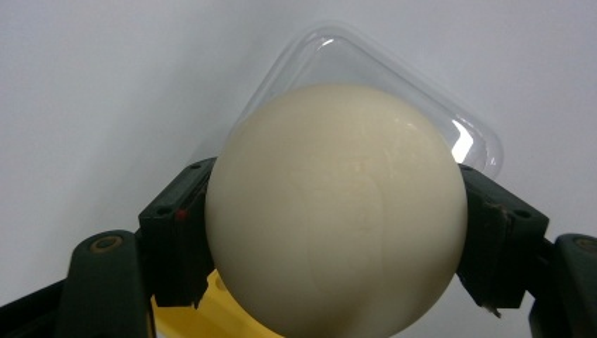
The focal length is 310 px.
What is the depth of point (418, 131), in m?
0.074
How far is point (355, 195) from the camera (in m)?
0.069
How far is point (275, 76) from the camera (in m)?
0.187
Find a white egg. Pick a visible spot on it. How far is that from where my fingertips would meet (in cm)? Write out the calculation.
Where the fingertips would meet: pixel (324, 189), depth ≈ 11.4 cm
White egg: pixel (337, 204), depth ≈ 6.9 cm
Ahead = object depth − fingertip depth = 6.9 − 11.4 = -4.5 cm
Right of the fingertips ≈ -0.1 cm
Down from the fingertips ≈ 0.1 cm
Straight-line distance = √(ahead² + right² + down²) = √((-4.5)² + (-0.1)² + 0.1²) = 4.5 cm
